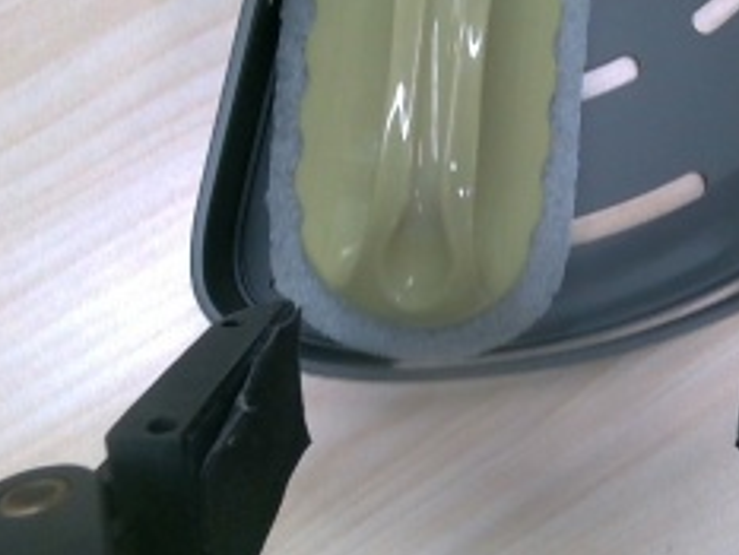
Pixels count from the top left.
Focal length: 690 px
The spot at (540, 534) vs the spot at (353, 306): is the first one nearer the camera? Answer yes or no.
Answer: no
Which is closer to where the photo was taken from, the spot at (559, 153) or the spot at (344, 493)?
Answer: the spot at (559, 153)
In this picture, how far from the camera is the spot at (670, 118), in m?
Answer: about 0.199 meters
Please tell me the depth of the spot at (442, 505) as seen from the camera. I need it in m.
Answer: about 0.204 meters
